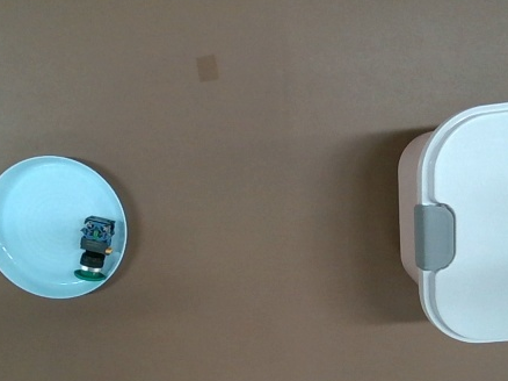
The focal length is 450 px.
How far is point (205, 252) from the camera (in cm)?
59.0
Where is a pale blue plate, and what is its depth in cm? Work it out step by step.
Position in the image: (38, 203)
Opposite edges: (54, 157), (54, 297)
Size in pixels = 297 - 157 = 140 px
True size ≈ 18.2 cm
Distance = focal length · true size / size in pixels = 450 · 18.2 / 140 = 58.5 cm
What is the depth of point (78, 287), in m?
0.589
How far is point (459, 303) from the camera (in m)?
0.440
